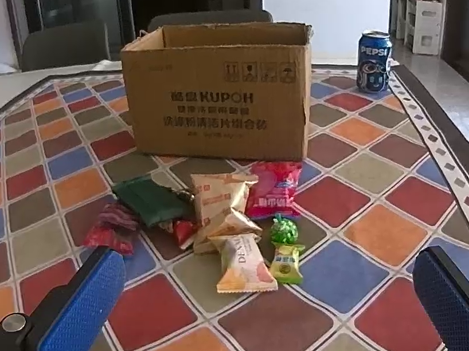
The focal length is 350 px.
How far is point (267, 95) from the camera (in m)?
0.402
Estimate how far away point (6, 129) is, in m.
0.578
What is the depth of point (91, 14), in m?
1.745
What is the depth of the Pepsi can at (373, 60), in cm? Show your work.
Actual size: about 11.4 cm
Edge pixels: (371, 92), (376, 30)
Size in the image = sqrt((376 - 371)^2 + (92 - 30)^2) = 62 px
Depth = focal length * actual size / size in the image = 350 * 11.4 / 62 = 64.4 cm
